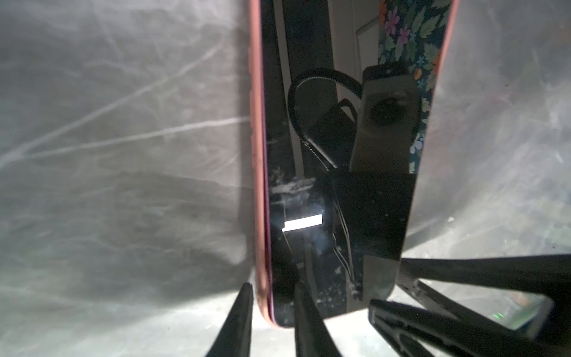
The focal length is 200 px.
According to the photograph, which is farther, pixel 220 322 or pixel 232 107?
pixel 220 322

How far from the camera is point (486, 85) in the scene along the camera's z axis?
0.356 ft

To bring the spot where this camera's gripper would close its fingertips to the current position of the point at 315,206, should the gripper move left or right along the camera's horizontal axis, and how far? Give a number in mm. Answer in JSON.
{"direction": "right", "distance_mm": 19}

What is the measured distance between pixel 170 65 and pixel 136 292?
81 millimetres

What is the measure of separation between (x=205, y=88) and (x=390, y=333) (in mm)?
120

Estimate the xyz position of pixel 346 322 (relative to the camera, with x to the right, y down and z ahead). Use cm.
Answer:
(5.0, 9.2, 13.9)

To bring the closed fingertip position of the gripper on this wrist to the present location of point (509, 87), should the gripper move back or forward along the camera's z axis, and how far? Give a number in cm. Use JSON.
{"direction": "forward", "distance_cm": 2.1}

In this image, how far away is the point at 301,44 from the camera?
6.9 centimetres

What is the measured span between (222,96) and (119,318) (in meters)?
0.09

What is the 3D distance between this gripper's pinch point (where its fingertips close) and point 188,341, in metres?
0.05

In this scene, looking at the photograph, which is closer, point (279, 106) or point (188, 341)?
point (279, 106)

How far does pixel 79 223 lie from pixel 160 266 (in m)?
0.03

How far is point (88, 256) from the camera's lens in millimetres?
69

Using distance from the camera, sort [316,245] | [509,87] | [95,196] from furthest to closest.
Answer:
[509,87], [316,245], [95,196]

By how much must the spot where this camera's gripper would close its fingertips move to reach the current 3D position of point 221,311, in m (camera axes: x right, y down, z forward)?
(-0.025, 0.009, 0.004)

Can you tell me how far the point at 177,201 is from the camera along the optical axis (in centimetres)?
7.3

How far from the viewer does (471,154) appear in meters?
0.12

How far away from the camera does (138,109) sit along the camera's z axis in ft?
0.20

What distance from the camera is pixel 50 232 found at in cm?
6.3

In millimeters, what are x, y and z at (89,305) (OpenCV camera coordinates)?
(-70, 44, 75)

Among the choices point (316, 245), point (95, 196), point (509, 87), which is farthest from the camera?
point (509, 87)

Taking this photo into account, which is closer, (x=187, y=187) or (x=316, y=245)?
(x=187, y=187)

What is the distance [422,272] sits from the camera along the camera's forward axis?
105mm

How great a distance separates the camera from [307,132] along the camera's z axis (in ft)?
0.26

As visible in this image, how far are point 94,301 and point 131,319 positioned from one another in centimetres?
1.6

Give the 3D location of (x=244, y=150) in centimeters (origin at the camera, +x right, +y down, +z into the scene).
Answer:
(-1.1, -1.1, 7.6)
